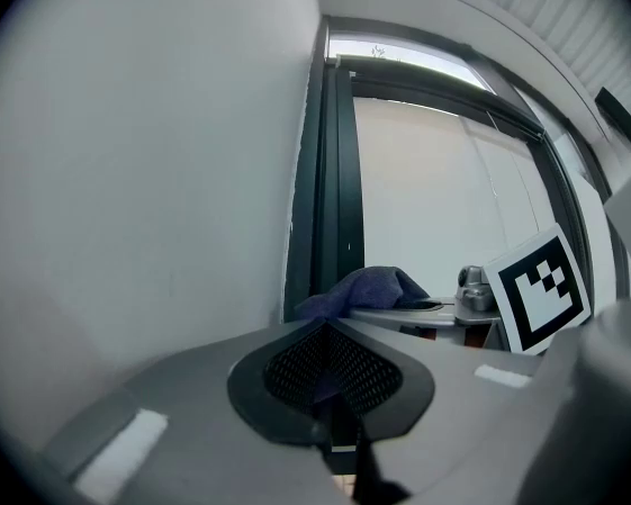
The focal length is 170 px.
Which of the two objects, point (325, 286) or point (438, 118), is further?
point (438, 118)

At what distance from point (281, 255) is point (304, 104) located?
28.0 cm

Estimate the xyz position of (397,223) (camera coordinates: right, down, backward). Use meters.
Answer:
(0.156, -0.055, -0.299)

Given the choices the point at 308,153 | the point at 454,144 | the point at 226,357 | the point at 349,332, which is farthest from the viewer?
the point at 454,144

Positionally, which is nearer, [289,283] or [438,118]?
[289,283]

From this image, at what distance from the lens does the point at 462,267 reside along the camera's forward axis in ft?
0.912

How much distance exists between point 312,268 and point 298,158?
161mm

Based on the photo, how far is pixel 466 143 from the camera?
12.71 inches

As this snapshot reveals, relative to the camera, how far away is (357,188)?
0.225m

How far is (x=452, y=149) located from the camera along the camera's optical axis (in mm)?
321

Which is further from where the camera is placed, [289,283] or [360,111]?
[360,111]

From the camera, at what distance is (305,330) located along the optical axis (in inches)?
3.72

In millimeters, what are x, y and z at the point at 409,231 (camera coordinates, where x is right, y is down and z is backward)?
(181, -39, -296)

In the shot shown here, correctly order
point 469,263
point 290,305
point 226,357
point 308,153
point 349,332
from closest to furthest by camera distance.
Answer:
1. point 226,357
2. point 349,332
3. point 290,305
4. point 308,153
5. point 469,263

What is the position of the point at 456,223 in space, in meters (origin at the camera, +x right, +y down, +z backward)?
(0.298, -0.058, -0.292)

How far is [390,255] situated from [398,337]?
238mm

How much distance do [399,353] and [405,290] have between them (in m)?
0.131

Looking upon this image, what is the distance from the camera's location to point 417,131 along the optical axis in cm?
33.2

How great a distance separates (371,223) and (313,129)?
193mm

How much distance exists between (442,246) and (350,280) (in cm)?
25.4

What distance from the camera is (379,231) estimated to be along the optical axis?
0.299 meters

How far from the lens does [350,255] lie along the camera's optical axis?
0.210m

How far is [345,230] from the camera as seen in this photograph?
0.706 feet
